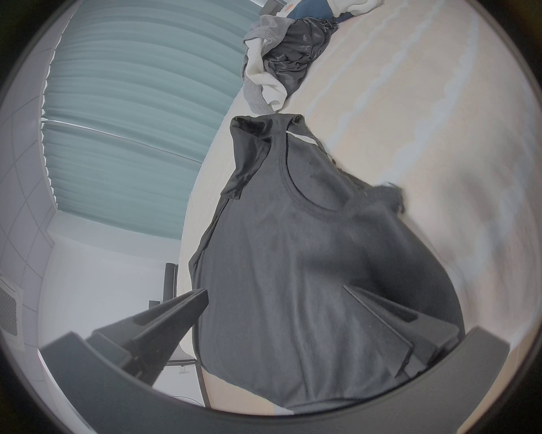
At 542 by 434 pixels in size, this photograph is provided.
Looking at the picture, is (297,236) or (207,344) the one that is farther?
(207,344)

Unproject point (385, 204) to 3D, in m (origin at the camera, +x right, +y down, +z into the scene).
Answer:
(0.070, -0.008, 0.075)

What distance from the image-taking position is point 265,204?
0.675 ft

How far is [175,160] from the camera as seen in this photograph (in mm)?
1416

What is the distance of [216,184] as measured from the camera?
1.675ft

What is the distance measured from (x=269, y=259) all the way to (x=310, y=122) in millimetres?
185

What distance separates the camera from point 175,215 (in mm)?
1987

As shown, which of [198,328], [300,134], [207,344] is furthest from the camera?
[198,328]

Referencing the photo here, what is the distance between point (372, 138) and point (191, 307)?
0.183 metres

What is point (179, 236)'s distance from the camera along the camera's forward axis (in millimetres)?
2375

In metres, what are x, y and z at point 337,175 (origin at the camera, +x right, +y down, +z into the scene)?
(0.055, -0.034, 0.111)

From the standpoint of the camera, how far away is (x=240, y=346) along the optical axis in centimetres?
17.7

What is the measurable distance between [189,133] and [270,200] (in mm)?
1589

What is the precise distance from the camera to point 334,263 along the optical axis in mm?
107

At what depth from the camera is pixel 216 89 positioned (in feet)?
3.435

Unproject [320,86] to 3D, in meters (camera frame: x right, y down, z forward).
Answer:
(0.075, -0.198, 0.170)

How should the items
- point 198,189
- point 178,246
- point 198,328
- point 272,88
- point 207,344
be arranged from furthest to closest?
1. point 178,246
2. point 198,189
3. point 198,328
4. point 207,344
5. point 272,88

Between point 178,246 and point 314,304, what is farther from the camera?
point 178,246

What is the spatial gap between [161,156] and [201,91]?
810 mm

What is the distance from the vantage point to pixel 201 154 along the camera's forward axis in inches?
58.15

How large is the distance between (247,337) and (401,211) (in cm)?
22.8

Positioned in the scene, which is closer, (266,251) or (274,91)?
(266,251)

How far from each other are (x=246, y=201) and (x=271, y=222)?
8.8cm
